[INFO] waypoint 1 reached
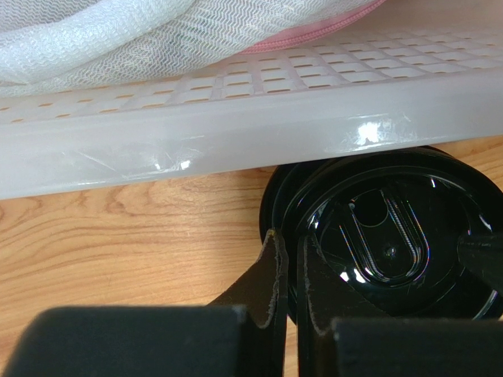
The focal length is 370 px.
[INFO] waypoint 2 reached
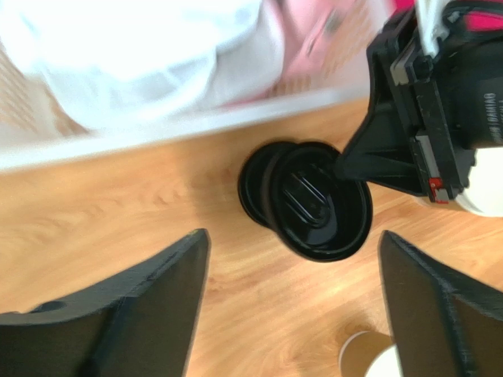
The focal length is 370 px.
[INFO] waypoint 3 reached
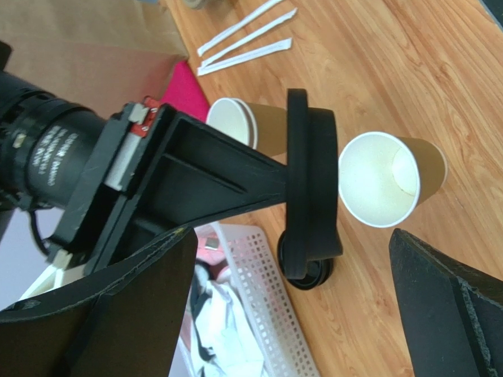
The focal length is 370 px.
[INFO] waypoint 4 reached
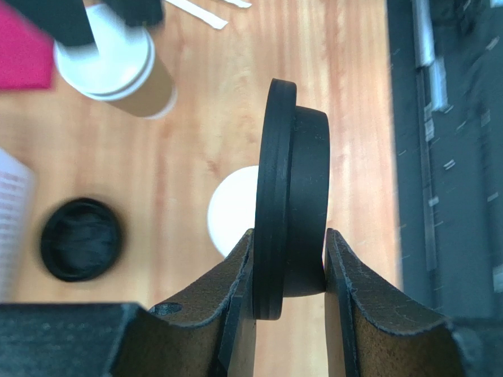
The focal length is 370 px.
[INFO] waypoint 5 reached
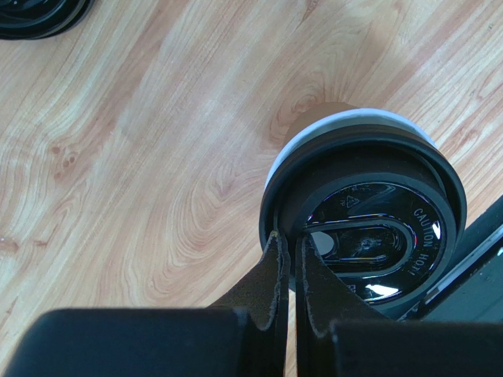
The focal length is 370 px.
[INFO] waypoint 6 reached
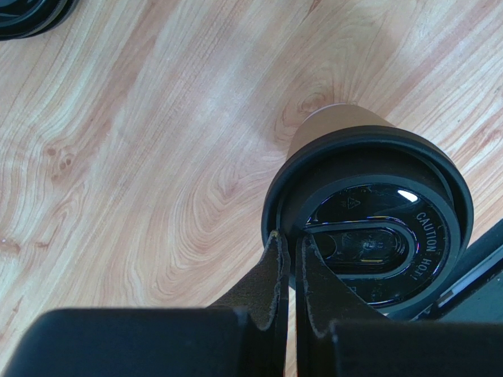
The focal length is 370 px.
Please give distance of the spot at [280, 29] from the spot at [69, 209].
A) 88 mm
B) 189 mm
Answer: B) 189 mm
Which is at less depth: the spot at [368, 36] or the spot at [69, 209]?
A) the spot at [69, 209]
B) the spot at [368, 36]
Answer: B) the spot at [368, 36]
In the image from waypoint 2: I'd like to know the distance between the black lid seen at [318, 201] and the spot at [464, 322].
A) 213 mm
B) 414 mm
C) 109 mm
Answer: A) 213 mm
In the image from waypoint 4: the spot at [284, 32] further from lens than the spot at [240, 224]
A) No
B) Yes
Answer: B) Yes
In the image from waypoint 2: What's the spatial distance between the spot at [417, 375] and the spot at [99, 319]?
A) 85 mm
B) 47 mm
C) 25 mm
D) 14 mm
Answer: A) 85 mm
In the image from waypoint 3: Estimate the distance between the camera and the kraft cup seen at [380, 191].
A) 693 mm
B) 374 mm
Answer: B) 374 mm
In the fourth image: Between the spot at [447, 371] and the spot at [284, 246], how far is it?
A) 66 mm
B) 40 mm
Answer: A) 66 mm
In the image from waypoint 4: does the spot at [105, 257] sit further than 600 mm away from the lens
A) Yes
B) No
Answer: B) No
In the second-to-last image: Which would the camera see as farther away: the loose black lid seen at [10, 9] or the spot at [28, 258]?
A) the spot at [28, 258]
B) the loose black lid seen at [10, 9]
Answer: A) the spot at [28, 258]
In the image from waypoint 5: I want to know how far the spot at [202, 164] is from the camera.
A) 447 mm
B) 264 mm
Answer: B) 264 mm
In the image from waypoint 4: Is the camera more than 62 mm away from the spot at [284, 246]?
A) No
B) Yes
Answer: B) Yes
